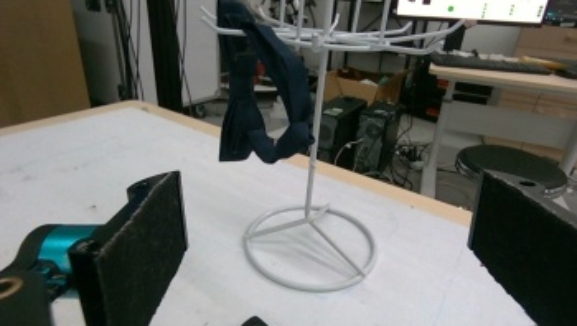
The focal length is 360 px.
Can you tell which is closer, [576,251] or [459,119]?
[576,251]

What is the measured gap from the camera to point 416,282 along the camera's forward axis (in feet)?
1.08

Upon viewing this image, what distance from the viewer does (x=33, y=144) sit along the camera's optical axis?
0.56 metres

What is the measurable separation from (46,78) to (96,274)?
2.19 metres

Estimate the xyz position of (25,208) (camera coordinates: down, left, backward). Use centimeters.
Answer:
(5.2, 29.8, -40.3)

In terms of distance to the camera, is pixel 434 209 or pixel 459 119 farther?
pixel 459 119

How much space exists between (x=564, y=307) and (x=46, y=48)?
2222 mm

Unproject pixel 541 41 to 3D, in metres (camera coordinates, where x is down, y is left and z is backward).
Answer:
(-0.695, -1.452, -2.055)

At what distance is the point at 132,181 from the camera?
47.0cm

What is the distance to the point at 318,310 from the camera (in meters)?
0.29

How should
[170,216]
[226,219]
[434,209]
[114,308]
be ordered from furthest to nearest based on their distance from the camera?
[434,209] → [226,219] → [170,216] → [114,308]

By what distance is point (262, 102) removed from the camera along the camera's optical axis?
3096 mm

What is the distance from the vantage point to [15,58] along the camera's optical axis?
66.76 inches

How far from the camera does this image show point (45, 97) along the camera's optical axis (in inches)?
72.56

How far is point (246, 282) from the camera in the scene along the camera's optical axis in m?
0.32

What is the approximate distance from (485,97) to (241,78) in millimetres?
2372

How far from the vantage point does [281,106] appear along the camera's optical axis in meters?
3.00

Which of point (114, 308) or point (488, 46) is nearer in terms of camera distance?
point (114, 308)

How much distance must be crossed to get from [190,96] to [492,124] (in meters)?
1.99

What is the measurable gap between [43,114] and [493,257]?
222.5cm

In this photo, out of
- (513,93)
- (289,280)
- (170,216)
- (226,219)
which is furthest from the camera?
(513,93)

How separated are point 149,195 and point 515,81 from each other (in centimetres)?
145.5

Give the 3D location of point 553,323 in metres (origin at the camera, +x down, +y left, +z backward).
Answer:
(0.033, -0.054, -0.071)
